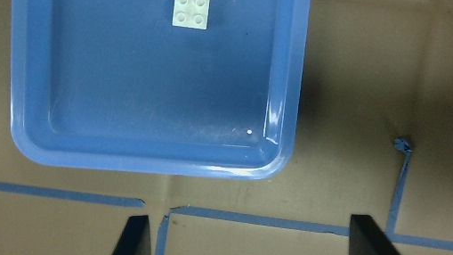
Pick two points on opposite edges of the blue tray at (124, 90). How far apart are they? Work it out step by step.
True size ≈ 27.3 cm
Edge pixels: (12, 15), (306, 21)
Size in the image = √((306 - 12)² + (21 - 15)²) = 294 px
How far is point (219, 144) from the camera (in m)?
0.427
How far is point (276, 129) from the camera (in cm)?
41.8
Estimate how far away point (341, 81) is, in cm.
43.3
